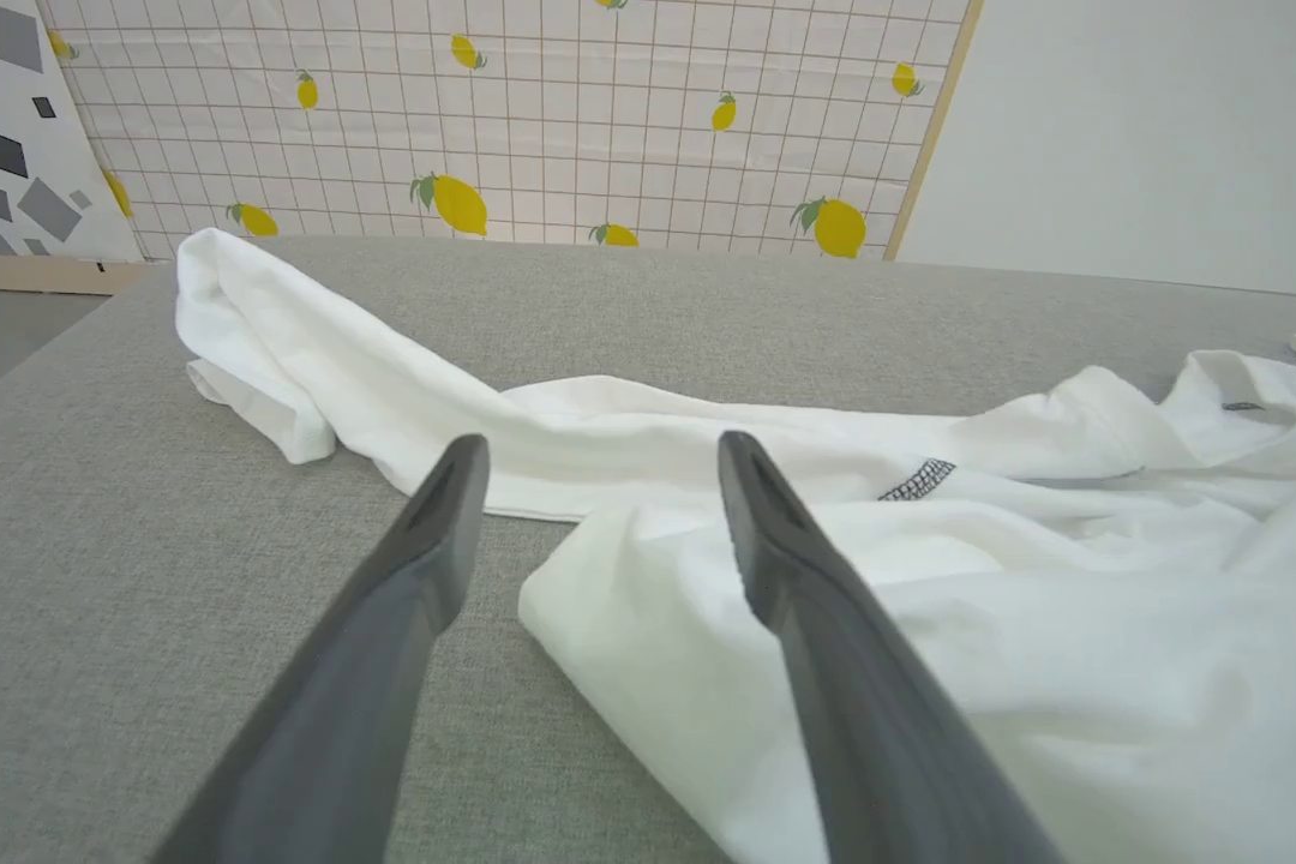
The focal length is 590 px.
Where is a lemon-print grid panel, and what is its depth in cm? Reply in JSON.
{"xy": [534, 121], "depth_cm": 83.8}
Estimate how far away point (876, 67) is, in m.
0.76
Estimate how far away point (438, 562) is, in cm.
8.4
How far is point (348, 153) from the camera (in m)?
0.88
